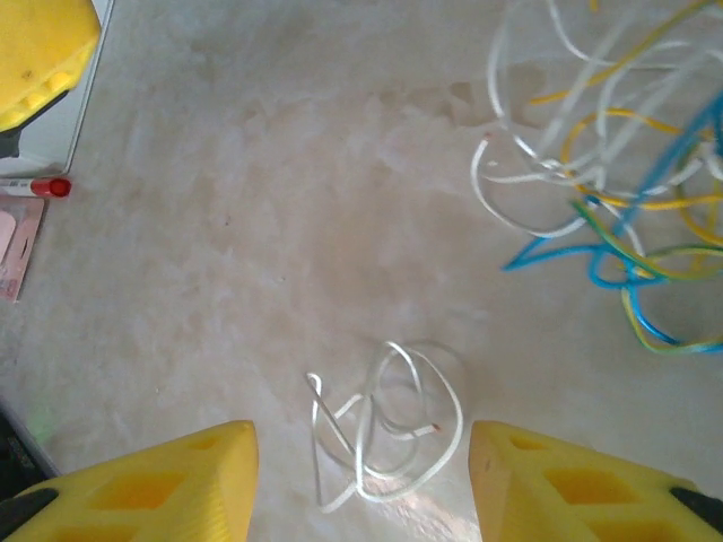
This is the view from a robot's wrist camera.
- What is the distance between the camera and the spot at pixel column 59, row 149 in centimetres?
- About 37.3 cm.
- How far from the camera would you say the spot at pixel column 354, row 332 is in centimetres?
- That's 19.2 cm.
- Could you check if the spot at pixel column 66, row 427 is closer to the camera than 20 cm?
- No
- closer to camera: the spot at pixel column 369, row 22 or the spot at pixel column 199, row 504?
- That would be the spot at pixel column 199, row 504.
- Please tell me the depth of the spot at pixel column 409, row 64 as seen from the camera. Use centimetres.
- Somewhere near 20.6 cm.
- What's the camera depth reading for the spot at pixel column 628, row 148 in centimetres?
- It's 14.8 cm away.
